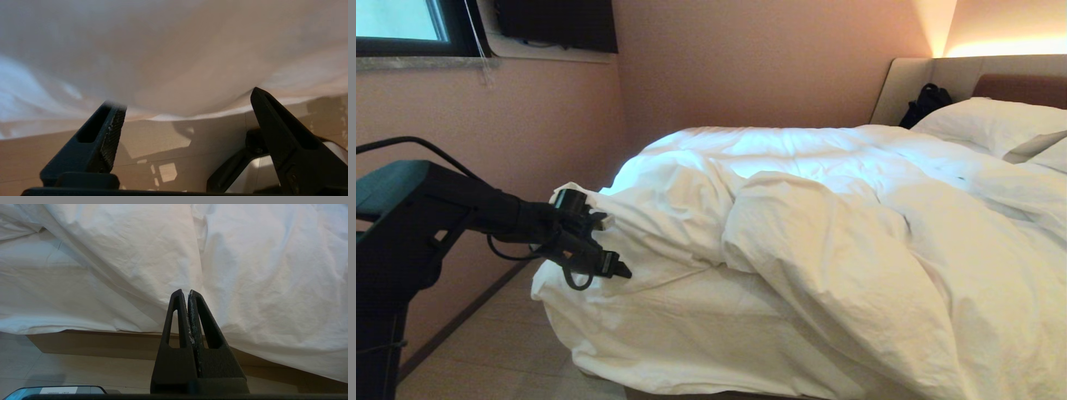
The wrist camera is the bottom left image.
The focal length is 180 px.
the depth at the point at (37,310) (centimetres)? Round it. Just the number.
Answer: 54
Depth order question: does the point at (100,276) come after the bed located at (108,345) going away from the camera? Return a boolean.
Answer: false
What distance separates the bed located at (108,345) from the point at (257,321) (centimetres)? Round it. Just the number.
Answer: 59
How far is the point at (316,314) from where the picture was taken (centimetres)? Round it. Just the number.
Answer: 35
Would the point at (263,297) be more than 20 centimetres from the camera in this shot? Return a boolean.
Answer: true
